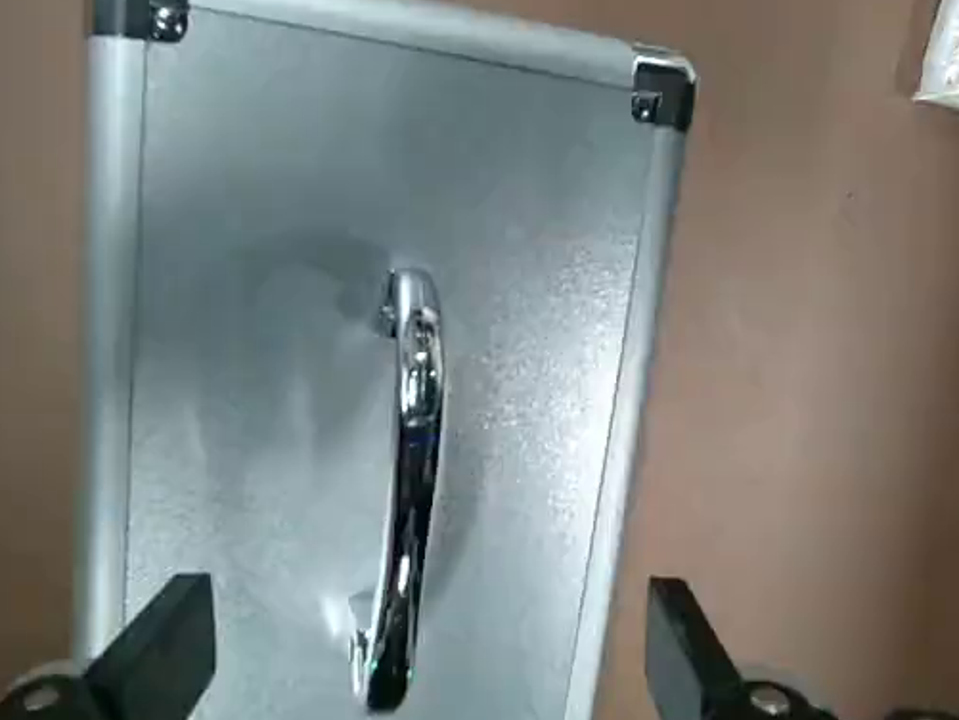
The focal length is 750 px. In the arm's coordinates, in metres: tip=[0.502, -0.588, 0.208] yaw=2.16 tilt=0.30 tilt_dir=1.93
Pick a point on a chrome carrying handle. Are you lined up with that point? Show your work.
Chrome carrying handle: at (383, 648)
Spot straight below the gripper: (431, 581)
Gap right in the image ≈ -0.011 m
Gap up in the image ≈ -0.015 m
Image right, in the arm's axes = (cos(yaw), sin(yaw)) = (cos(2.16), sin(2.16)) = (-0.556, 0.831)
Image up, in the arm's axes = (-sin(yaw), cos(yaw)) = (-0.831, -0.556)
Move = gap right × image right + gap up × image up = -0.011 × (-0.556, 0.831) + (-0.015) × (-0.831, -0.556) = (0.019, -0.001) m
Target = tip + move = (0.502, -0.588) + (0.019, -0.001) = (0.521, -0.589) m
Length of the move = √(0.019² + (-0.001)²) = 0.019 m
Lined up (within 0.02 m)? 0.019 < 0.02, so yes
